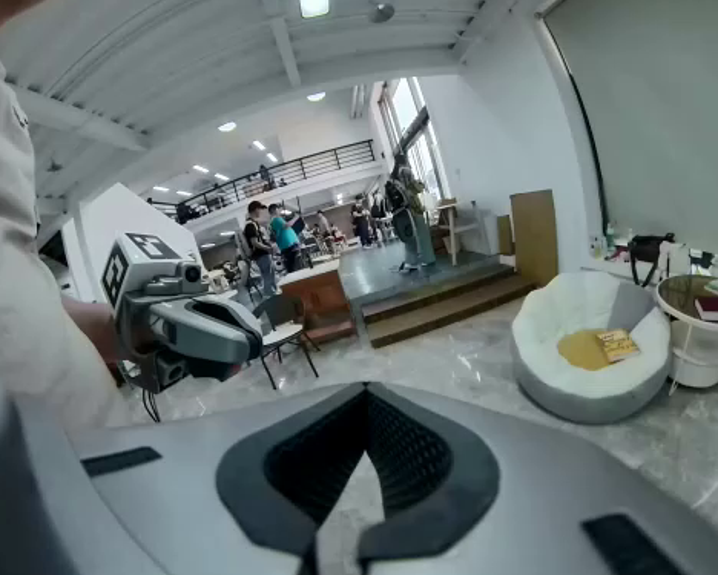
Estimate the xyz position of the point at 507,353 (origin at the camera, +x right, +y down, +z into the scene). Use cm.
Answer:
(105.2, 48.7, 145.1)

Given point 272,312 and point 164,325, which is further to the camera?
point 272,312

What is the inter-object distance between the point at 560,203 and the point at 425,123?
3662 millimetres

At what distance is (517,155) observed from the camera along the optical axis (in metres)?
1.958

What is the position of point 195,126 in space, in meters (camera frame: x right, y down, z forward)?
(-1.858, -1.759, 1.953)

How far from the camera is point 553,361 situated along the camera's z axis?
0.923 m

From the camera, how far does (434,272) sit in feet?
9.867

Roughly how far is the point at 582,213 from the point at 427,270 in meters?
2.008

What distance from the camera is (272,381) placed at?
6.605ft

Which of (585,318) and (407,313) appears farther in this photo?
(407,313)

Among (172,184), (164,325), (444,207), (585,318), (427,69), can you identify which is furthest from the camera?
(172,184)

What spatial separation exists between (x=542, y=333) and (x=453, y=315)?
102.7 centimetres

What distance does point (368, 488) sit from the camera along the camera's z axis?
35.18 inches

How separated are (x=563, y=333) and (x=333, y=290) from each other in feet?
6.260

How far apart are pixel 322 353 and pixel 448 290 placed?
1.493 m

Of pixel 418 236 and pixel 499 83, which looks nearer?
pixel 499 83

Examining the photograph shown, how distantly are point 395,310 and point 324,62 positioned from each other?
2860 mm

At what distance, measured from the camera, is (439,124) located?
129.79 inches

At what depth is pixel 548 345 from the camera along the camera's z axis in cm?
102.4

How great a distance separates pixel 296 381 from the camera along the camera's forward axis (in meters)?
1.955

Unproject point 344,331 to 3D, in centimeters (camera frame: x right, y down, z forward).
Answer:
(-15.6, 47.3, 244.0)

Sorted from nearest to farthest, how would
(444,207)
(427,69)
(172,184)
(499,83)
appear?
(499,83)
(427,69)
(444,207)
(172,184)

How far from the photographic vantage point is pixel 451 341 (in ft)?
6.056
